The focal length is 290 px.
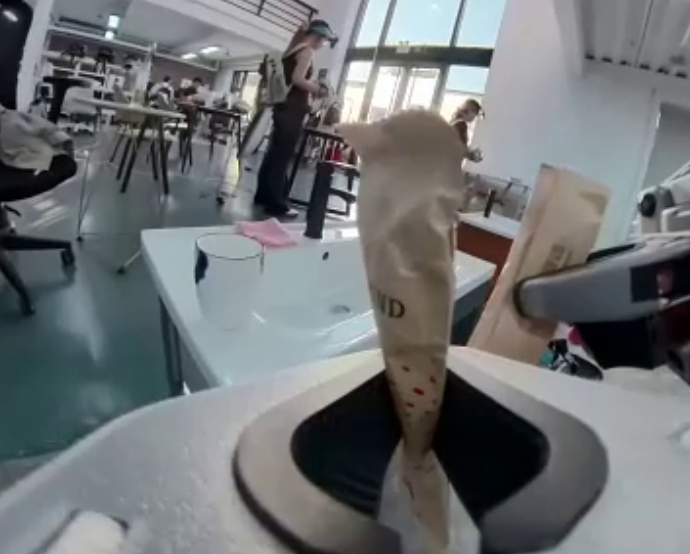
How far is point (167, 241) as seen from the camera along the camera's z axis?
50.5 centimetres

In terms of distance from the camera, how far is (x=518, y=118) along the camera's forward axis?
297.3cm

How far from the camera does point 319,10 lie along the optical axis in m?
4.821

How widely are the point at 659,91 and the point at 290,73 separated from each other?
13.415ft

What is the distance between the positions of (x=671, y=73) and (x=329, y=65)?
5.747 meters

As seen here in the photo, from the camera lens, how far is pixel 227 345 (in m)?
0.322

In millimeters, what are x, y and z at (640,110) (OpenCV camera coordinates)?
(3373, -1779, 1955)

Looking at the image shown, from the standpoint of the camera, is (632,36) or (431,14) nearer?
(632,36)

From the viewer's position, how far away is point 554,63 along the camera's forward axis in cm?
244.0

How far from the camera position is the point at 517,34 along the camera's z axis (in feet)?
8.573

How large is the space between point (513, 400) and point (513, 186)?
12.522 ft

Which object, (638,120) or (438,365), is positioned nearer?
(438,365)

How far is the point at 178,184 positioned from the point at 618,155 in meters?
4.722

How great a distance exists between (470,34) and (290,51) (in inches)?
132.96

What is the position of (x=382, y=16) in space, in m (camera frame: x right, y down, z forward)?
(0.455, -4.819, 4.174)

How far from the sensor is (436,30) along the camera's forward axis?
360.2 cm

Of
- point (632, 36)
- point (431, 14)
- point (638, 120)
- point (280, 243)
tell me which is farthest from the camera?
point (431, 14)

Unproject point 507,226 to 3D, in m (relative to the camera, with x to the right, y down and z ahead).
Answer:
(0.908, -0.261, 1.482)

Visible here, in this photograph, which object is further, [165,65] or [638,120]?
[165,65]

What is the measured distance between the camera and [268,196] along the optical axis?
93.80 inches

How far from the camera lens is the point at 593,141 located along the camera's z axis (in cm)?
244.7

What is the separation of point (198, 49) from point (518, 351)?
7.126 metres

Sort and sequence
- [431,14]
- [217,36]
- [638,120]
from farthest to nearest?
[217,36] → [431,14] → [638,120]
